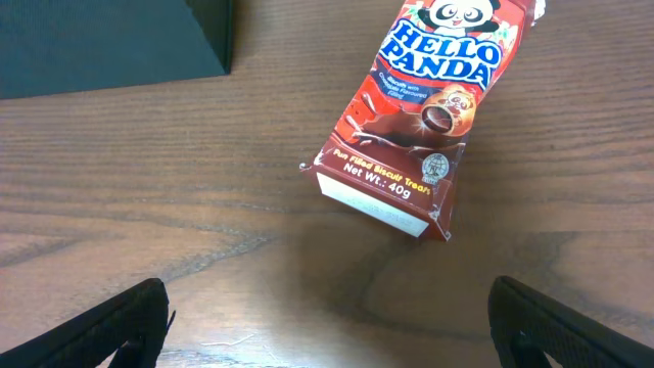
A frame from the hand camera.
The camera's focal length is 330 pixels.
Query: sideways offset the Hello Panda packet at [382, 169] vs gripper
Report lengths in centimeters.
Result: 2.5 cm right, approximately.
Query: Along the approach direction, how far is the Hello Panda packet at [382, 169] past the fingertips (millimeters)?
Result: Roughly 59 mm ahead of the tips.
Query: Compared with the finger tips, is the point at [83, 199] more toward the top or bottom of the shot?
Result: The point at [83, 199] is closer to the top edge than the finger tips.
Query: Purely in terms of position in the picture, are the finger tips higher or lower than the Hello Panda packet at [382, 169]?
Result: The finger tips are lower in the picture.
